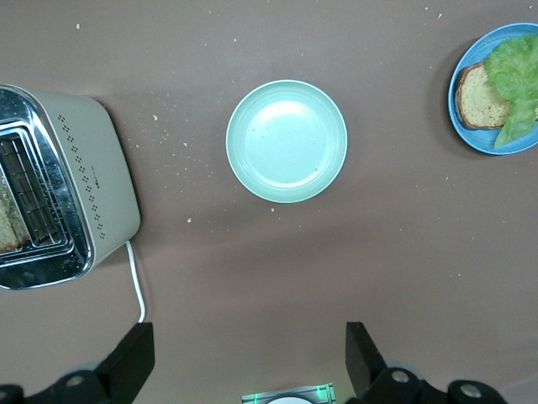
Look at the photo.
Query: In the unaltered camera image, is the toaster to the right or left of the gripper?
Result: left
Query: Suppose someone nudged the toaster closer to the gripper. In the camera's view, would it shift left or right?
Result: right
